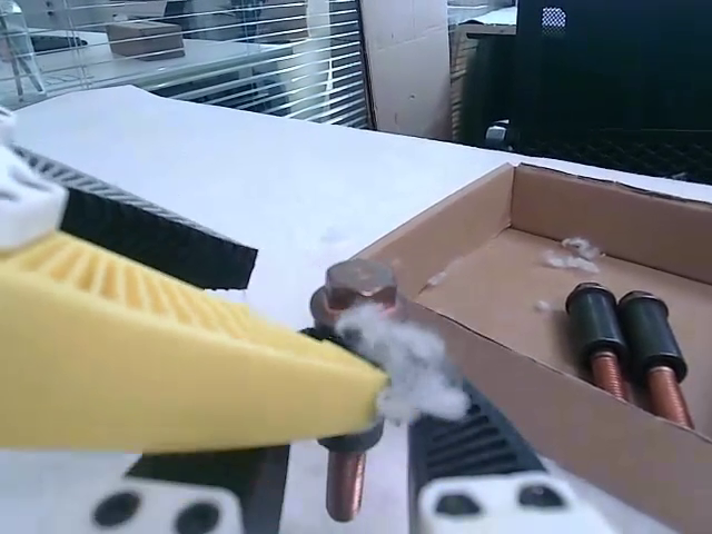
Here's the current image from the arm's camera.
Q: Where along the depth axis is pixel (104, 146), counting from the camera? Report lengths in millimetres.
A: approximately 484 millimetres
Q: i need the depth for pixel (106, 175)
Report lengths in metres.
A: approximately 0.42 metres
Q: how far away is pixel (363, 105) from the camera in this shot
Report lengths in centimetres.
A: approximately 111 centimetres
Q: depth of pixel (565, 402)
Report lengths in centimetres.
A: approximately 15 centimetres
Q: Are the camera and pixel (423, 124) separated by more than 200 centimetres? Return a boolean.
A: false
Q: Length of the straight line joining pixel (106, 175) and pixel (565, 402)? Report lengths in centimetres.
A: approximately 40 centimetres
